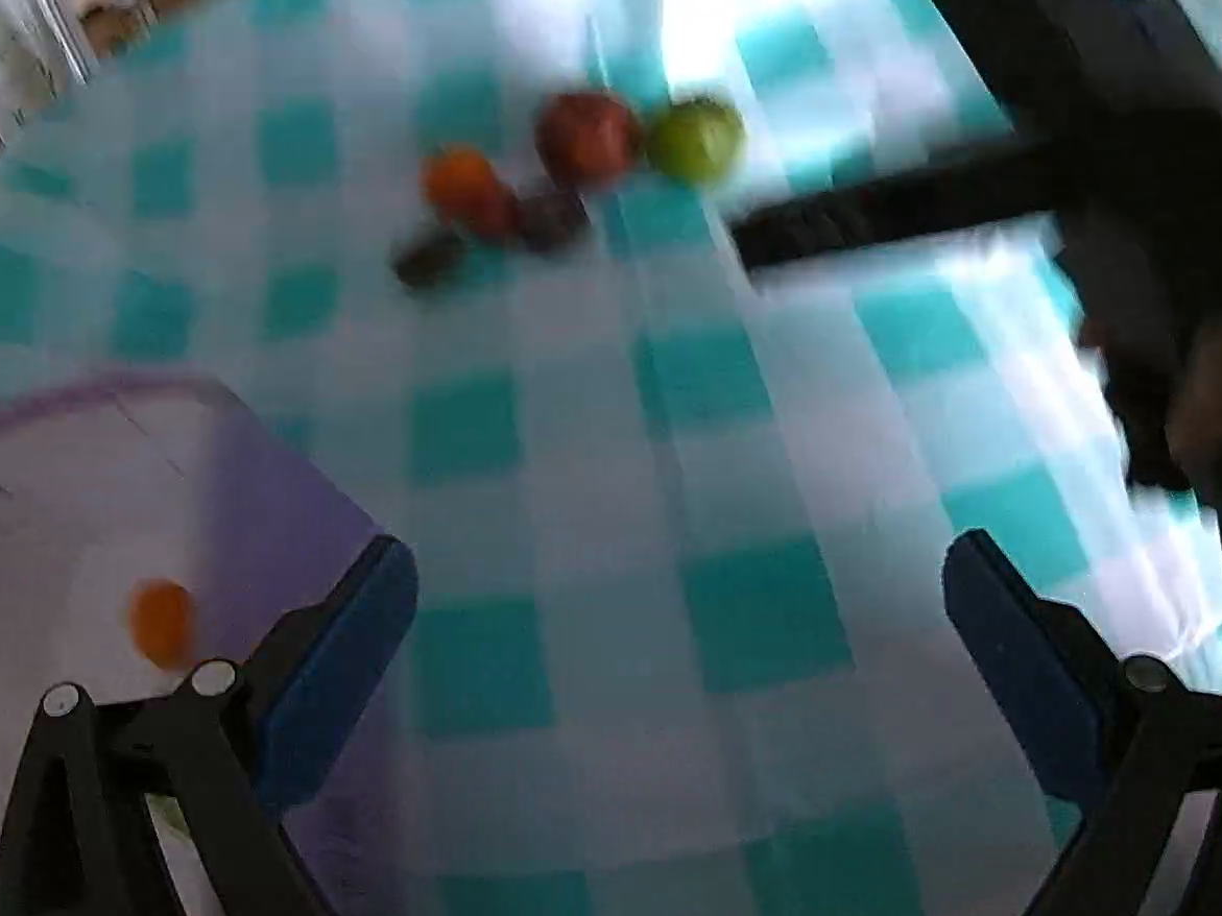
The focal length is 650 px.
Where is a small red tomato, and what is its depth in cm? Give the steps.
Pixel: (589, 134)
Opposite edges: (537, 144), (641, 132)
Size in pixels = √((641 − 537)² + (144 − 132)²) = 105 px
True size ≈ 5.9 cm
Depth = focal length × true size / size in pixels = 650 × 5.9 / 105 = 36.5 cm
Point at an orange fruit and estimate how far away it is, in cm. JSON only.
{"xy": [160, 609], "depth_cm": 19.9}
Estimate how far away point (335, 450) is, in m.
0.28
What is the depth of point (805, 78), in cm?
37.5
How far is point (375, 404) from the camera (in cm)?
29.4
